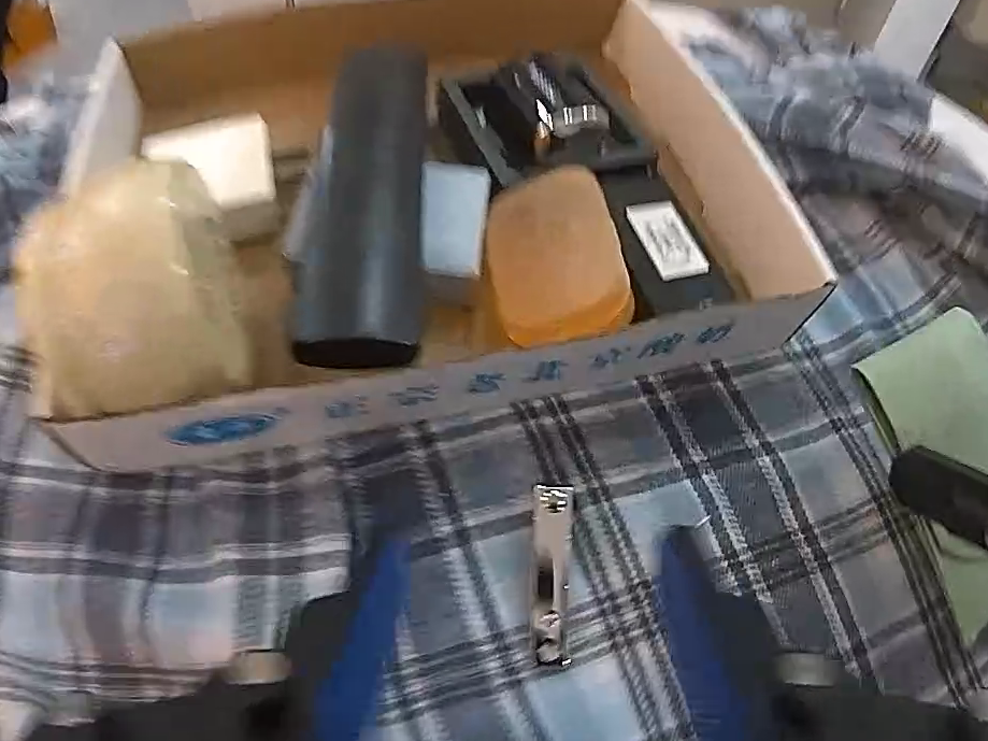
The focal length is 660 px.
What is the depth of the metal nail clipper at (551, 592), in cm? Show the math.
True size ≈ 5.0 cm
Endpoints: (550, 667), (554, 485)
Size in pixels = √((554 − 550)² + (667 − 485)²) = 182 px
Distance = focal length × true size ÷ size in pixels = 660 × 5.0 ÷ 182 = 18.1 cm
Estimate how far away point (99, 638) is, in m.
0.145
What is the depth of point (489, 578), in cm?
17.5
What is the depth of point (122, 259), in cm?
13.0
